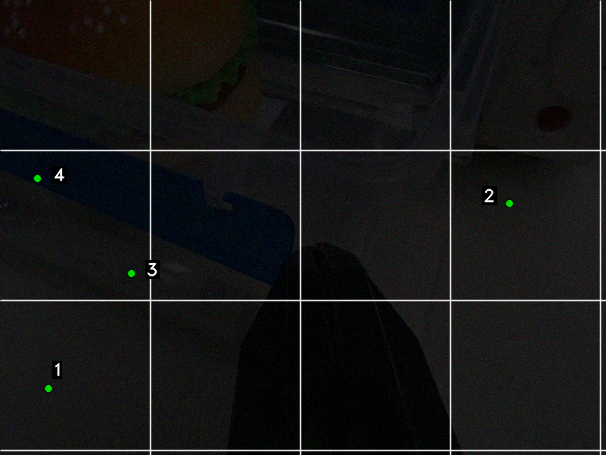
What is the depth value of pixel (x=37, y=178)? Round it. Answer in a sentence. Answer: Pixel (x=37, y=178) sits about 12 cm away.
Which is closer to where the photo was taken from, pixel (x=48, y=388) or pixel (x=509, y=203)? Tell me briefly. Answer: Pixel (x=48, y=388), I think.
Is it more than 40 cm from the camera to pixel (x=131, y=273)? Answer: no
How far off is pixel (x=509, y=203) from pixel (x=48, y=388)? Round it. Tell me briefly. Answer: Somewhere around 22 cm.
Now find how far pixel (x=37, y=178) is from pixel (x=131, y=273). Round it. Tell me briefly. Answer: Around 6 cm.
